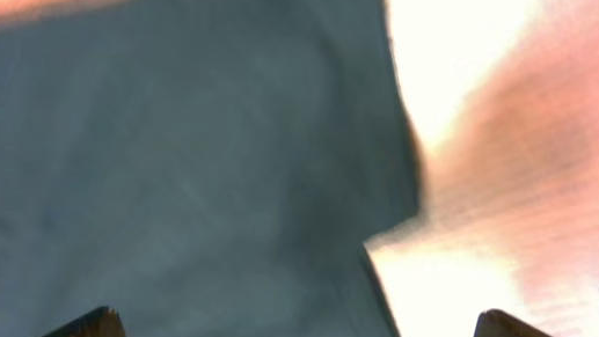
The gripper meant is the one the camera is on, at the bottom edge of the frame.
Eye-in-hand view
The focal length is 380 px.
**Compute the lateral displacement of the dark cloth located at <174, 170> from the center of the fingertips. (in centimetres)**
Roughly 7.2 cm left for the dark cloth located at <174, 170>.

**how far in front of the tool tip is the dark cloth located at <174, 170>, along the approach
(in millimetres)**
It's 129 mm.

